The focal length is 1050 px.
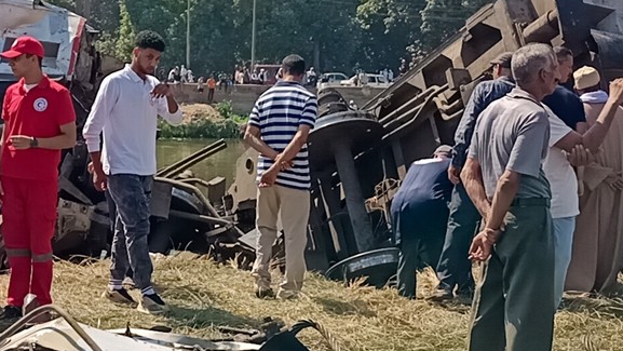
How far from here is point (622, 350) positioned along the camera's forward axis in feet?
21.8

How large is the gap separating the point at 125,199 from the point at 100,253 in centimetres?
313

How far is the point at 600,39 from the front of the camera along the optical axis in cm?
954

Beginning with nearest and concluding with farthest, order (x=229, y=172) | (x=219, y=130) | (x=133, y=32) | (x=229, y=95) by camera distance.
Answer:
(x=229, y=172) → (x=219, y=130) → (x=229, y=95) → (x=133, y=32)

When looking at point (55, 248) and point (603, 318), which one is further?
point (55, 248)

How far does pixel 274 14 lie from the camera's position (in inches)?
2194

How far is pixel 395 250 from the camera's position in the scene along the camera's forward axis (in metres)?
8.85

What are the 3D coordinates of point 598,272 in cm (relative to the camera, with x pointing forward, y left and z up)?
(838, -221, -75)

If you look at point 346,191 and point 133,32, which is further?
point 133,32

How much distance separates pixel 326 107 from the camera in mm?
11325

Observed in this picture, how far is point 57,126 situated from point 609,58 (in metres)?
5.11

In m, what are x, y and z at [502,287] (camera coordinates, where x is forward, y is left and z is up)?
(5.15, -0.91, -0.54)

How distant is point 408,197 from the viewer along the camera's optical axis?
327 inches

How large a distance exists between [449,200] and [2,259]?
379cm

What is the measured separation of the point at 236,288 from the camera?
8389 millimetres

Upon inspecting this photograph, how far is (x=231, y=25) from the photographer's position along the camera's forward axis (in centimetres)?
5776

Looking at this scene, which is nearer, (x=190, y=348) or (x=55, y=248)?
(x=190, y=348)

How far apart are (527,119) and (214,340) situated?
2409mm

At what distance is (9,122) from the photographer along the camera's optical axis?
266 inches

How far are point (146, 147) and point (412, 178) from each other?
2286 millimetres

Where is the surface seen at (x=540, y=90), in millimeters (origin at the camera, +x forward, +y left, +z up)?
(4990, -1059, 398)

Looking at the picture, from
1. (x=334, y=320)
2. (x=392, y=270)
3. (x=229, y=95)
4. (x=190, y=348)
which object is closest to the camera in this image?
(x=190, y=348)

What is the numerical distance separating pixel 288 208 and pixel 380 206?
7.24 feet
